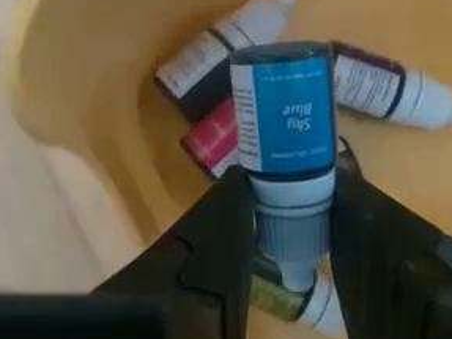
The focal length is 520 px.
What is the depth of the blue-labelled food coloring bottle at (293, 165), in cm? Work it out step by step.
Real size ~ 1.6 cm
Edges: (246, 169), (332, 163)
Size in the image = sqrt((332 - 246)**2 + (169 - 163)**2) = 86 px
Depth = focal length * real size / size in the image = 520 * 1.6 / 86 = 9.7 cm
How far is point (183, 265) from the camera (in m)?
0.067
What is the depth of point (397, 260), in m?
0.068
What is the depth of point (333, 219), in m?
0.096
